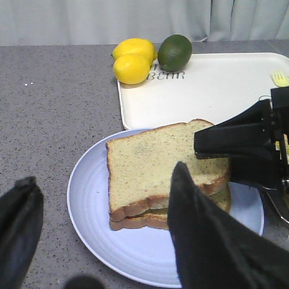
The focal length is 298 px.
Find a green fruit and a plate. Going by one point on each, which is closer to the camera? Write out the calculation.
Green fruit: pixel (175, 51), depth: about 58.9 cm
Plate: pixel (94, 201), depth: about 36.7 cm
Depths: 36.7 < 58.9
Answer: plate
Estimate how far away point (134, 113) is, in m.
0.51
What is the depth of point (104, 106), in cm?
53.5
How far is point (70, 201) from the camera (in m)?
0.34
